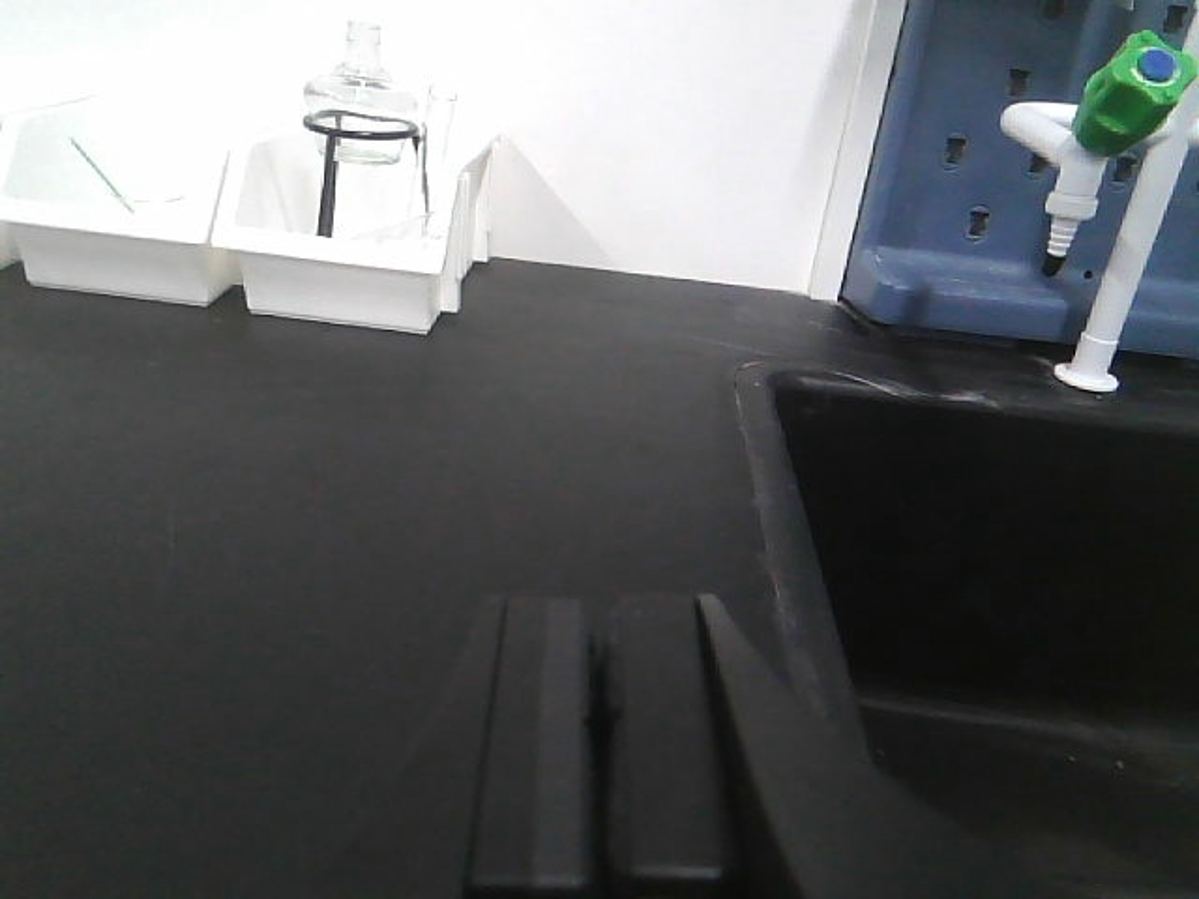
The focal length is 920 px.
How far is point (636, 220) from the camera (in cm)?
82.1
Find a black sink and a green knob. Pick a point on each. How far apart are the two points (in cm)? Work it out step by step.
Black sink: pixel (995, 542), depth ≈ 66.9 cm
Green knob: pixel (1124, 85), depth ≈ 42.2 cm
Gap across the image ≈ 24.5 cm
Depth gap = 66.9 - 42.2 = 24.7 cm
Straight-line distance = √(gap across the image² + depth gap²) = √(24.5² + 24.7²) = 34.8 cm
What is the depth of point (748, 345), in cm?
70.4
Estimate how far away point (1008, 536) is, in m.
0.666
